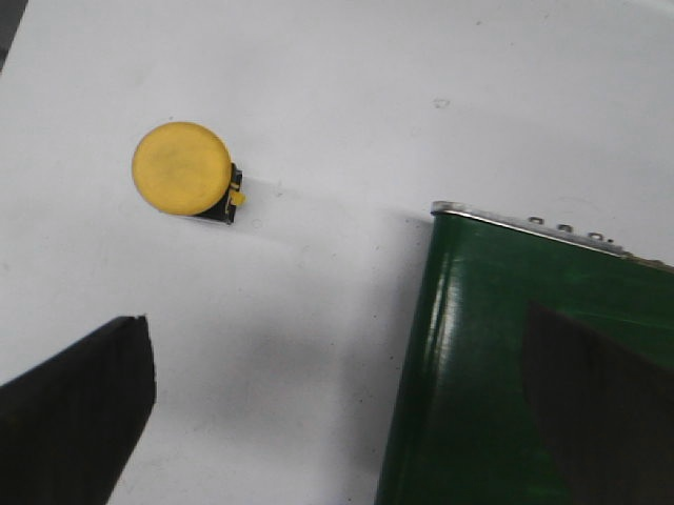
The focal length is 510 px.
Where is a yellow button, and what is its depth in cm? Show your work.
Location: (181, 168)
Edges: (147, 134), (216, 202)
Span in pixels = sqrt((216 - 147)**2 + (202 - 134)**2) = 97 px
Real span ~ 3.8 cm
Distance from the camera = focal length * real span / span in pixels = 510 * 3.8 / 97 = 20.0 cm
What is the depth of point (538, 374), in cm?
9.9
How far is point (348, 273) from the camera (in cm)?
28.4
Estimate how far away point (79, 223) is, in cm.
27.0
